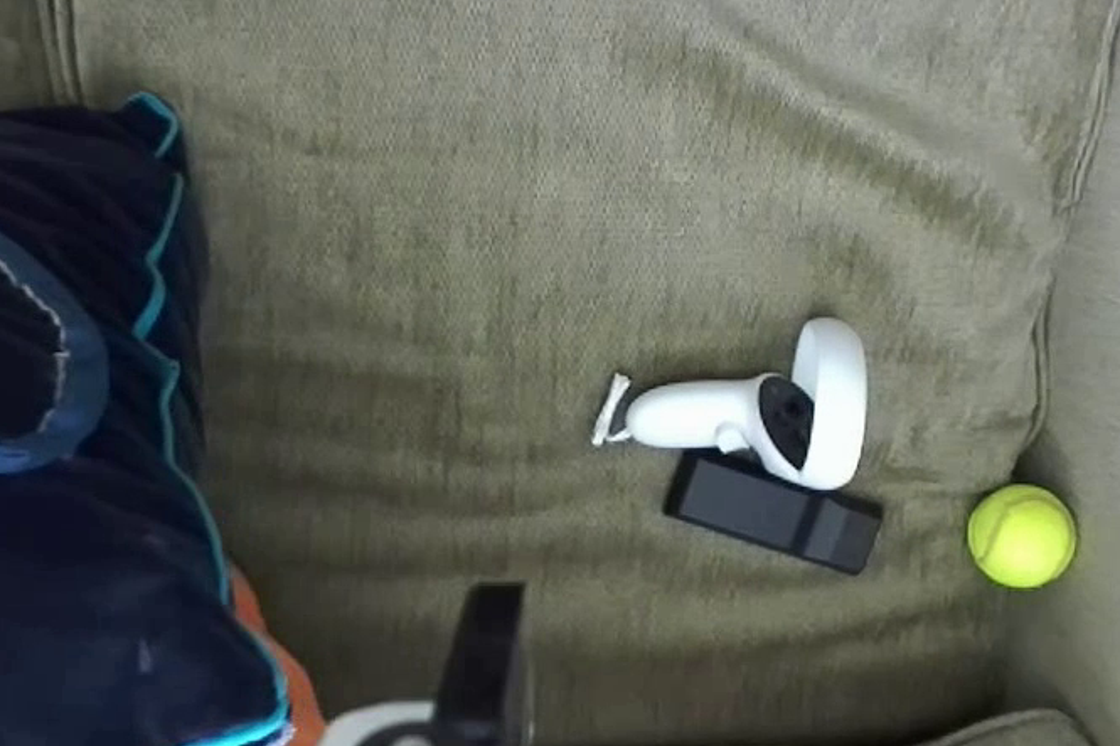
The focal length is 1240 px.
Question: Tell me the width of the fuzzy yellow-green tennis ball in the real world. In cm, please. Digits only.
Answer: 6.2

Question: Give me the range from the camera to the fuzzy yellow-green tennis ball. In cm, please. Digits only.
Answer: 74.1

